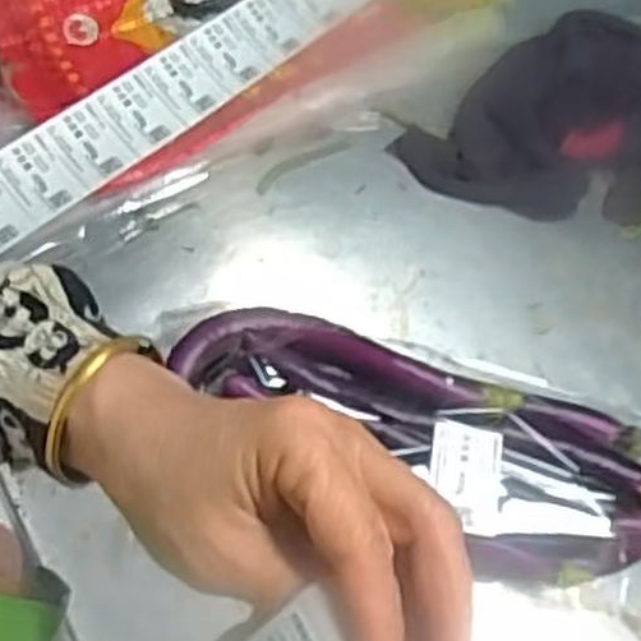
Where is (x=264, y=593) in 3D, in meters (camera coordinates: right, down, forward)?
(-0.017, 0.083, 0.309)

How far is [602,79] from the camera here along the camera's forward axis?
0.674 metres

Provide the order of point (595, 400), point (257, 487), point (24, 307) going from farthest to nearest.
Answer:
point (595, 400)
point (24, 307)
point (257, 487)

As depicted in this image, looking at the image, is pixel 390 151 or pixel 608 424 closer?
pixel 608 424

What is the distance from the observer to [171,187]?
641 mm

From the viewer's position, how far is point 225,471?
31.1cm

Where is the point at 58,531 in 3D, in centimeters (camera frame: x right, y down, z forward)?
(-15.2, 12.0, 57.1)

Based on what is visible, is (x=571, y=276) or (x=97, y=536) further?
(x=571, y=276)

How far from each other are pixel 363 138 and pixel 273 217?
0.298 feet

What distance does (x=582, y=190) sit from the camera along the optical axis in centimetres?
68.0

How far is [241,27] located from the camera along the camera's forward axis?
2.228ft

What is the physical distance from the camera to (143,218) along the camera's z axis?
63.6 cm

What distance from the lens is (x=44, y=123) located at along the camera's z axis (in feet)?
2.048

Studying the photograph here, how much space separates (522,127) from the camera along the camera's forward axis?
66.9cm

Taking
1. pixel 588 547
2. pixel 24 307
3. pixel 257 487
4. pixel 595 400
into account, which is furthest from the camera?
pixel 595 400

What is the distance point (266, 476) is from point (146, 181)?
0.372 meters

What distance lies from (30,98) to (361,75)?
0.779 ft

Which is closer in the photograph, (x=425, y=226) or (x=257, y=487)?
(x=257, y=487)

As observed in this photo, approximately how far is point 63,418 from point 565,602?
1.218 ft

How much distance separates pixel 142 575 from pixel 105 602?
2.5cm

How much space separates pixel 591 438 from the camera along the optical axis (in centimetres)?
60.4

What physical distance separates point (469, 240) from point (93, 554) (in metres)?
0.314

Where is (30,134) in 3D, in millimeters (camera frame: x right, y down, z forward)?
(-191, -122, 619)
